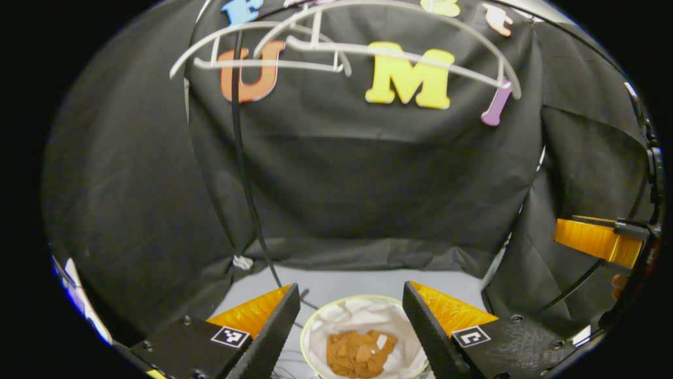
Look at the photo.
Question: Tell me the distance from the viewpoint to the point at (358, 214). Measure in cm.
Answer: I'd say 92.8 cm.

Question: Of the two, the point at (487, 154) and the point at (445, 237), which is closest to the camera?
Answer: The nearer one is the point at (487, 154).

Question: depth from camera for the point at (371, 229)
Measure in cm.
Answer: The depth is 97.3 cm.

Question: What distance separates the point at (357, 159) from the camera? Measure in cm.
Answer: I'd estimate 78.8 cm.

Question: Camera-to-point at (442, 210) range? Measure in cm.
Answer: The point at (442, 210) sits about 87.3 cm away.

Question: How far back from the lens is the point at (245, 229)? Measure in cm.
Answer: I'd estimate 109.0 cm.

Question: Kindly provide the distance between the point at (371, 229) and the point at (445, 237). Measure in cm.
Answer: About 41.3 cm apart.

